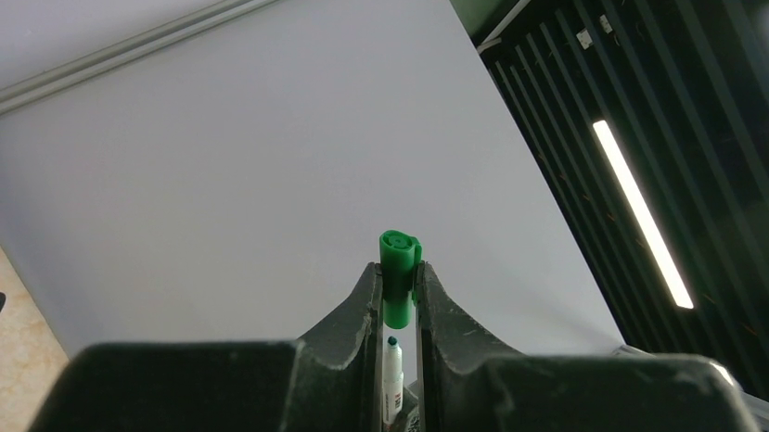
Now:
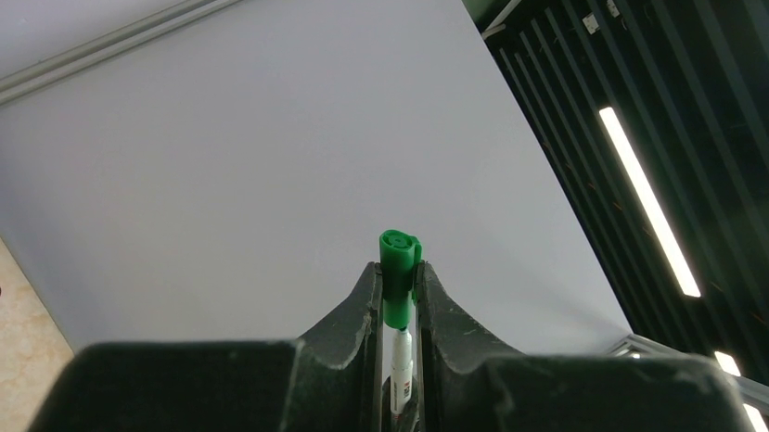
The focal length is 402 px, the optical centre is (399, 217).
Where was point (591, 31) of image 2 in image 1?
[585, 47]
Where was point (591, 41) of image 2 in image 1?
[584, 55]
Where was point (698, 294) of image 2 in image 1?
[691, 305]
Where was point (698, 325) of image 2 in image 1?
[691, 337]
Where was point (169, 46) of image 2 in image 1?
[171, 58]
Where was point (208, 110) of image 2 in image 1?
[208, 121]
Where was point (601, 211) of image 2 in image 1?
[595, 223]
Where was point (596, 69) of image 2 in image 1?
[590, 83]
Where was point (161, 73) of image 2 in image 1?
[163, 84]
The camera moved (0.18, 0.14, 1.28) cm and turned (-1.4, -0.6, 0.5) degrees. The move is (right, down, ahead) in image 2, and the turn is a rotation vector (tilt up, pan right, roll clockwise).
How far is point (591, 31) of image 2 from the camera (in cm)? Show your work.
In image 1: (585, 47)
Lens distortion: small
Corrected for the turn = (585, 47) rotated by (1.4, 0.6, -0.5) degrees = (591, 33)
Shift in y = 33 - 31 = 2 px, too small to triangulate
Estimated depth ≈ 221.1 cm
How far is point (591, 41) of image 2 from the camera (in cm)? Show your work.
In image 1: (584, 55)
Lens distortion: small
Corrected for the turn = (584, 55) rotated by (1.4, 0.6, -0.5) degrees = (590, 41)
Shift in x = 590 - 591 = -1 px, too small to triangulate
Estimated depth ≈ 222.4 cm
